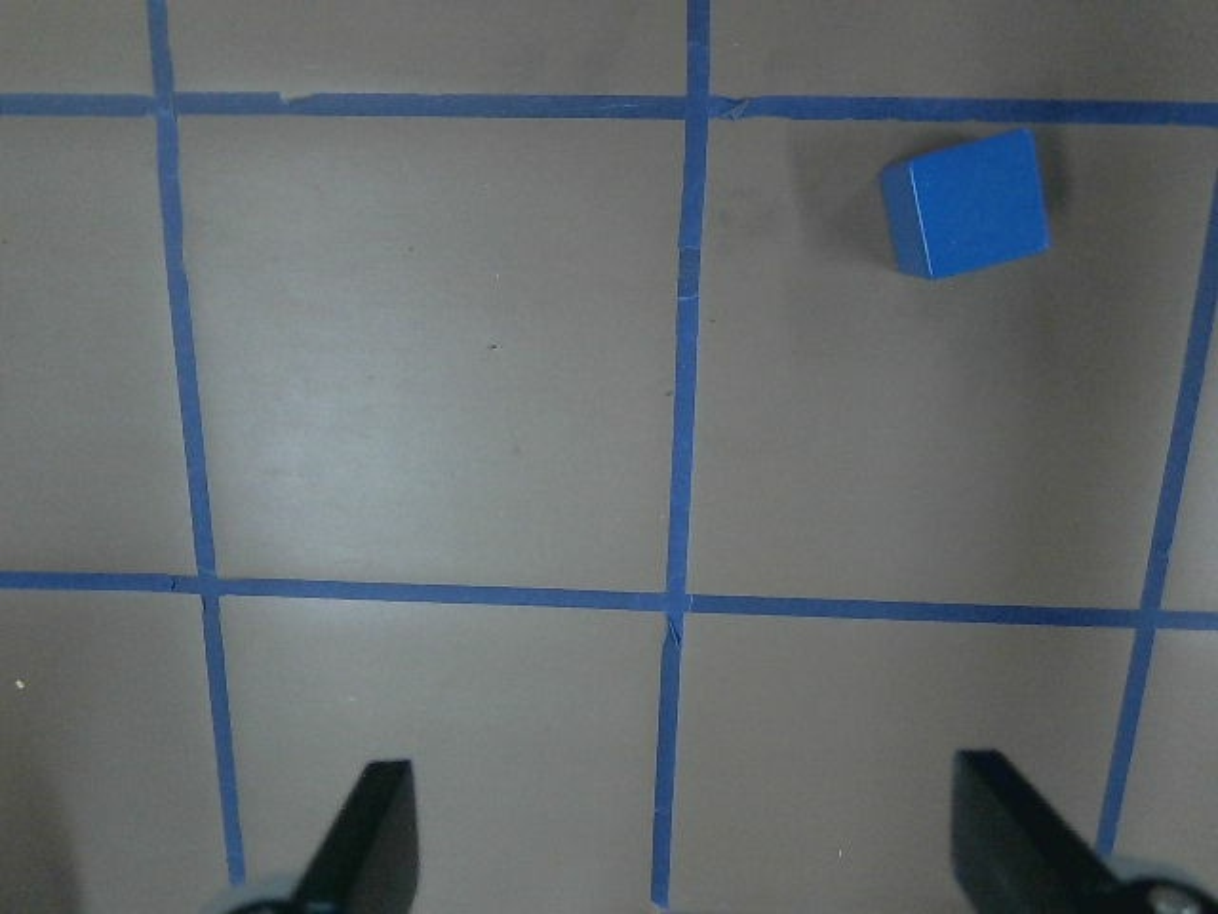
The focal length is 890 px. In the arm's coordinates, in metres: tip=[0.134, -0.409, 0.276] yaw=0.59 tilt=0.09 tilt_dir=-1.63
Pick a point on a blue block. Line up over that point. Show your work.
Blue block: at (965, 202)
Going straight down, the gripper lands at: (667, 471)
Error right in the picture ≈ 0.119 m
Error up in the picture ≈ 0.120 m
Picture right, in the arm's axes = (cos(yaw), sin(yaw)) = (cos(0.59), sin(0.59)) = (0.831, 0.556)
Picture up, in the arm's axes = (-sin(yaw), cos(yaw)) = (-0.556, 0.831)
Move = error right × picture right + error up × picture up = 0.119 × (0.831, 0.556) + 0.120 × (-0.556, 0.831) = (0.032, 0.166) m
Target = tip + move = (0.134, -0.409) + (0.032, 0.166) = (0.166, -0.243) m
Length of the move = √(0.032² + 0.166²) = 0.169 m
Already lined up (within 0.02 m)? 0.169 ≥ 0.02, so no
